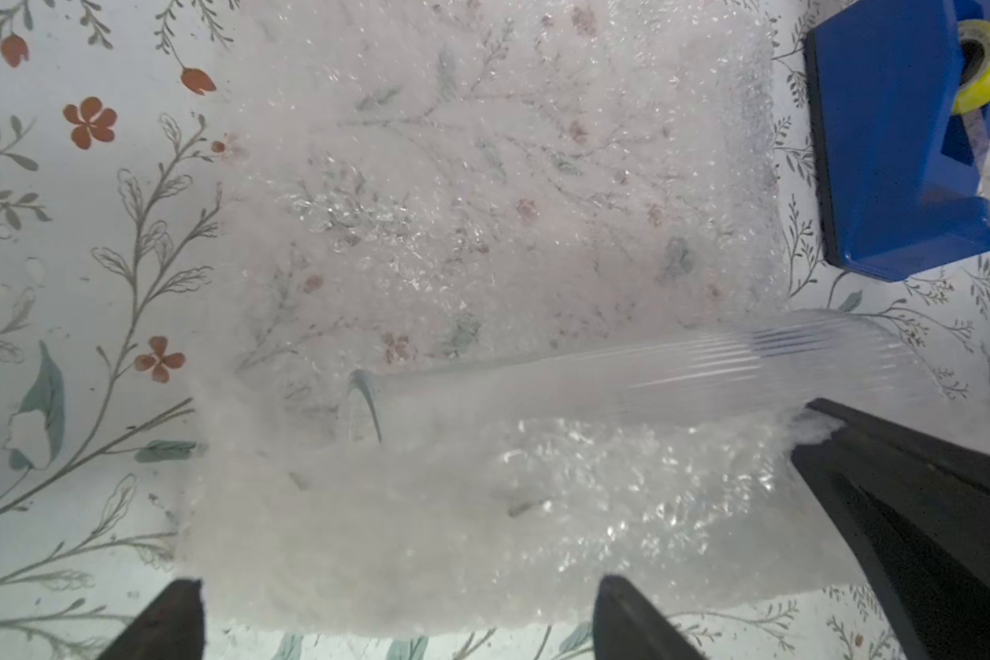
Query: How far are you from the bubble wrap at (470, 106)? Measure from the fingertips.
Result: 19.3 cm
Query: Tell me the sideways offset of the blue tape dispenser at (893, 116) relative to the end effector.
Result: right: 27.1 cm
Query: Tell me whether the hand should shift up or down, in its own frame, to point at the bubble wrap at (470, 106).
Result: up
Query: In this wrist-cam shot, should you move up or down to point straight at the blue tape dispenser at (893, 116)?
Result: up
